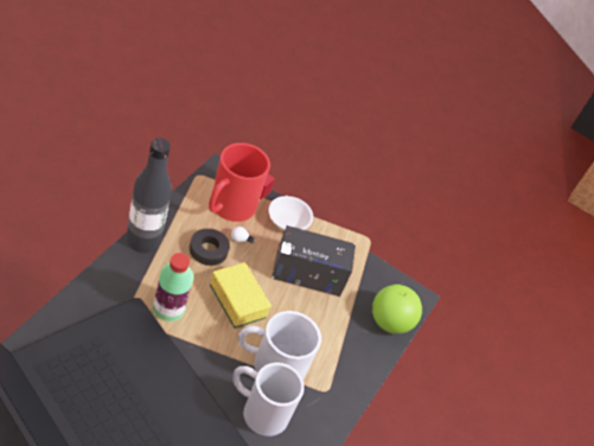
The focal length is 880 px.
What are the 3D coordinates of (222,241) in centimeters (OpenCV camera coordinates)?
(-13.0, 3.2, 153.4)

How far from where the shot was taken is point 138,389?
1.32m

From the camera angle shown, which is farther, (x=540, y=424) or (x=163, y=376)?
(x=540, y=424)

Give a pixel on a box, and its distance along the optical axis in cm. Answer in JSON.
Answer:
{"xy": [313, 261], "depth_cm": 148.2}

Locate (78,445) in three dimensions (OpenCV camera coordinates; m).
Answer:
(-0.308, 0.313, 1.238)

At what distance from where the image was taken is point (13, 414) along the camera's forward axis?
1.05 m

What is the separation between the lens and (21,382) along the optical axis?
47.89 inches

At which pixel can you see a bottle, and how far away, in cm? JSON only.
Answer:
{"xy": [149, 201], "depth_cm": 140.2}

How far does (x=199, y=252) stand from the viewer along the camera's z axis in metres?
1.51

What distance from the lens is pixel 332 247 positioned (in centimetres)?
151.1

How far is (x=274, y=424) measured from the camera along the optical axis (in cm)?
130.7

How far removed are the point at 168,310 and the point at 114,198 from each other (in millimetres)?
1396

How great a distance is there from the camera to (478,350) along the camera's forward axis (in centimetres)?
269.6

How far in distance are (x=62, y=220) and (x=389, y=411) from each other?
1109mm

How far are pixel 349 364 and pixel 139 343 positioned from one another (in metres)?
0.34

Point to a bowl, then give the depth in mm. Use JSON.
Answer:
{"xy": [289, 212], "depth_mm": 1638}

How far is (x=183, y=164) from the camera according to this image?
2.90 m

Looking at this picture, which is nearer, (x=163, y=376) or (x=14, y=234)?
(x=163, y=376)

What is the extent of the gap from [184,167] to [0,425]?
1713 mm

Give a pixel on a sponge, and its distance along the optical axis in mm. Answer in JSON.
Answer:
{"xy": [240, 295], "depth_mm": 1444}
